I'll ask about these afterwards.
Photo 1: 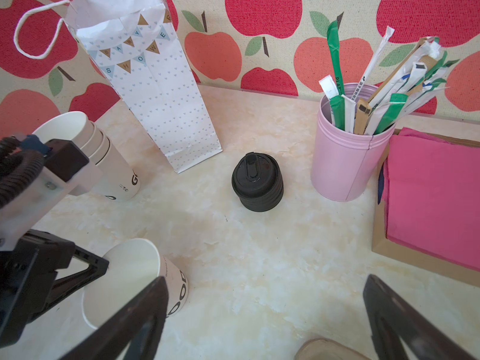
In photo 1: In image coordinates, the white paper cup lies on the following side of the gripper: left.
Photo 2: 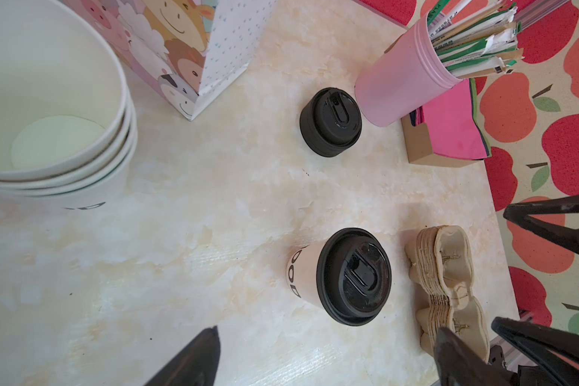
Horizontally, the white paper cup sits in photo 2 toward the left.
